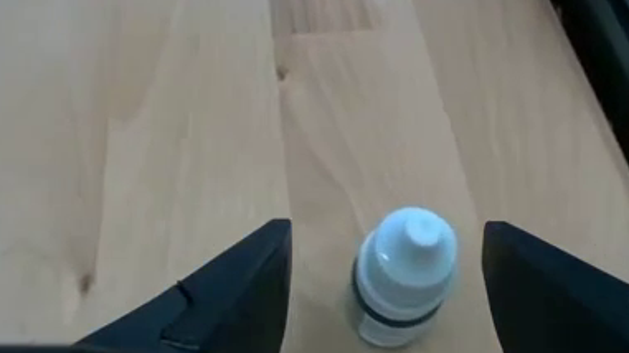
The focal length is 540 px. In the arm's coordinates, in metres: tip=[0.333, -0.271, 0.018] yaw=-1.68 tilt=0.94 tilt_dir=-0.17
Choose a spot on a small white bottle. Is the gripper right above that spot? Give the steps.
Small white bottle: at (405, 281)
Going straight down, the gripper lands at: (386, 244)
Gap right in the picture ≈ 0.001 m
Gap up in the picture ≈ -0.012 m
Picture right, in the arm's axes = (cos(yaw), sin(yaw)) = (cos(-1.68), sin(-1.68)) = (-0.109, -0.994)
Picture up, in the arm's axes = (-sin(yaw), cos(yaw)) = (0.994, -0.109)
Move = gap right × picture right + gap up × picture up = 0.001 × (-0.109, -0.994) + (-0.012) × (0.994, -0.109) = (-0.012, 0.000) m
Target = tip + move = (0.333, -0.271) + (-0.012, 0.000) = (0.321, -0.271) m
Length of the move = √((-0.012)² + 0.000²) = 0.012 m
Lined up (within 0.02 m)? 0.012 < 0.02, so yes
